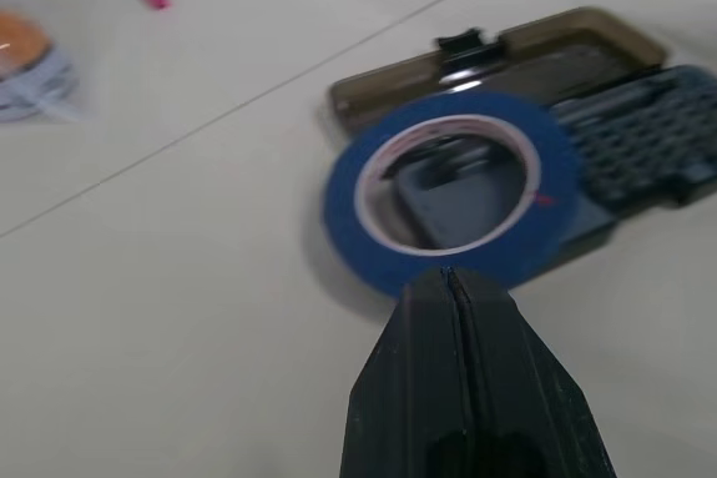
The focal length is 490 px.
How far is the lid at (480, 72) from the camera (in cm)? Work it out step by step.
Physical size ≈ 21.0 cm
Edge pixels: (332, 101), (650, 39)
Apparent size = √((650 - 332)² + (101 - 39)²) = 324 px
Distance = focal length · physical size / apparent size = 490 · 21.0 / 324 = 31.8 cm
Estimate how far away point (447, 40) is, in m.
0.324
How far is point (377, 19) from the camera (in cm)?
38.4
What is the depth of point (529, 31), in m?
0.332
